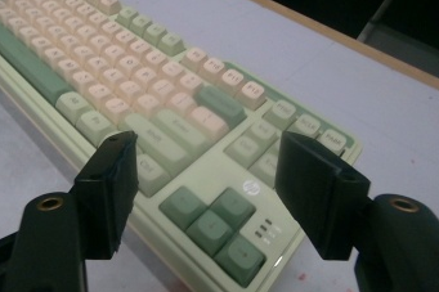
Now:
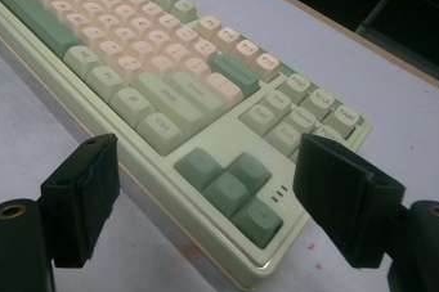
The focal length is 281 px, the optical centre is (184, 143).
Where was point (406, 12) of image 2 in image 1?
[415, 5]
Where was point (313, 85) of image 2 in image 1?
[301, 109]
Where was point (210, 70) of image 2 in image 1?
[195, 104]
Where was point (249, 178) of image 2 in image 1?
[230, 215]
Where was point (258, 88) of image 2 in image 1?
[243, 118]
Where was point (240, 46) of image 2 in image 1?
[225, 77]
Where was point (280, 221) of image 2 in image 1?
[262, 258]
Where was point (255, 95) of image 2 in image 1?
[240, 126]
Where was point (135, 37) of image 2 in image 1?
[123, 78]
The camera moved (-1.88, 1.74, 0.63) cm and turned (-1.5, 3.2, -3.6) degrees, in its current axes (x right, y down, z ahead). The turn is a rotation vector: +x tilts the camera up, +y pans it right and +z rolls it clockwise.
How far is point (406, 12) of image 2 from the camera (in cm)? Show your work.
In image 1: (415, 5)
Lens distortion: small
Without the rotation = (415, 5) rotated by (1.5, -3.2, 3.6) degrees = (400, 16)
Parallax in x = 400 - 406 = -6 px, too small to triangulate
Estimated depth ≈ 126.9 cm
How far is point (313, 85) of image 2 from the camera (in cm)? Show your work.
In image 1: (301, 109)
Lens distortion: small
Without the rotation = (301, 109) rotated by (1.5, -3.2, 3.6) degrees = (285, 109)
Parallax in x = 285 - 313 = -28 px
Pixels from centre = 285 - 184 = 101 px
Depth = (focal length * move right - pixels from centre * move ahead) / parallax = (281 * (-1.88) - 101 * 0.63) / (-28) = (-528.28 - 63.63) / (-28) = -591.91 / (-28) = 21.1 cm
